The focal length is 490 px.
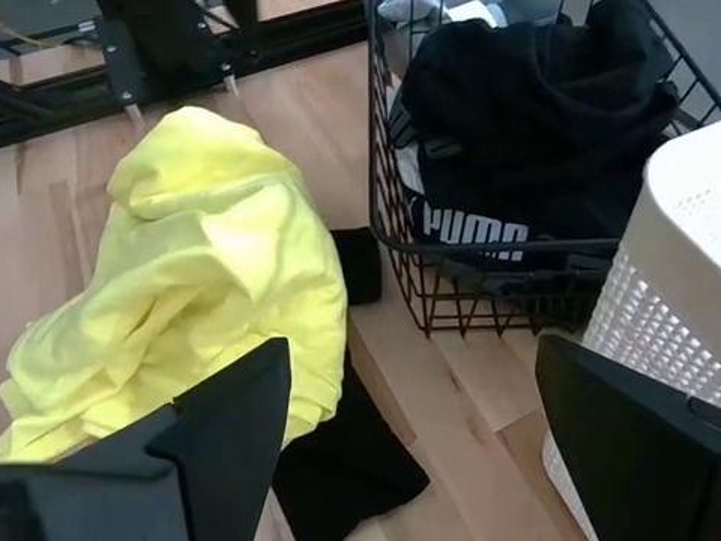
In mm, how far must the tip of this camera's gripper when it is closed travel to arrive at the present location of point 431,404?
220

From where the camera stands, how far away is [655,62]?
264 millimetres

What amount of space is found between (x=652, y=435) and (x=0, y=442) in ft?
1.215

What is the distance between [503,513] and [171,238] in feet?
0.811

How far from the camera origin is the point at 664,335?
0.137 m

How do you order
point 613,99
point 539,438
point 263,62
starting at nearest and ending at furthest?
point 613,99 → point 539,438 → point 263,62

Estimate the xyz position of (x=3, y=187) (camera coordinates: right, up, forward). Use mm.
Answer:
(-341, 80, 469)

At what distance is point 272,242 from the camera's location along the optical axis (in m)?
0.285

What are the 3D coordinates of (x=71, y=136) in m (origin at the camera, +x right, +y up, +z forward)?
(-0.303, 0.141, 0.514)

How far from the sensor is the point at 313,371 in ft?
0.945

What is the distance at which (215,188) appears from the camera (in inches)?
13.77

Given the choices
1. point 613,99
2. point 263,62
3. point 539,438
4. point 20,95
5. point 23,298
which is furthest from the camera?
point 263,62

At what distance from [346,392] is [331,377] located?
0.030m

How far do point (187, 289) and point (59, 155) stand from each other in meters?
0.318

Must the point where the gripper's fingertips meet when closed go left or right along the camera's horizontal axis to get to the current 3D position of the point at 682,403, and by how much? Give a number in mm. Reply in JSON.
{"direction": "right", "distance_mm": 34}

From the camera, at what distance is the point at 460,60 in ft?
1.001

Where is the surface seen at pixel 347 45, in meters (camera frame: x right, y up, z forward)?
(-0.015, 0.277, 0.596)

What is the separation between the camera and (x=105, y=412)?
313 millimetres

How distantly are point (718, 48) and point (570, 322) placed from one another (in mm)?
2495

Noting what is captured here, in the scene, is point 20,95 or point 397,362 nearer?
point 397,362

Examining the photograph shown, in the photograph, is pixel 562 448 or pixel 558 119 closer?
pixel 562 448

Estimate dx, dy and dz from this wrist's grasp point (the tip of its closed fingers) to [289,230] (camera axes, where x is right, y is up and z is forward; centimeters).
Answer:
(-5.7, 4.3, 18.9)

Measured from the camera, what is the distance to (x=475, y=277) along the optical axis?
341mm

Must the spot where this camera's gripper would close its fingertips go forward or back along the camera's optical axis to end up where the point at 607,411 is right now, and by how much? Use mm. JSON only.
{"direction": "back", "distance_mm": 31}

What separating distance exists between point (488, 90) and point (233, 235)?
0.174 m

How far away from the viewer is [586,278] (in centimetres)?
30.1
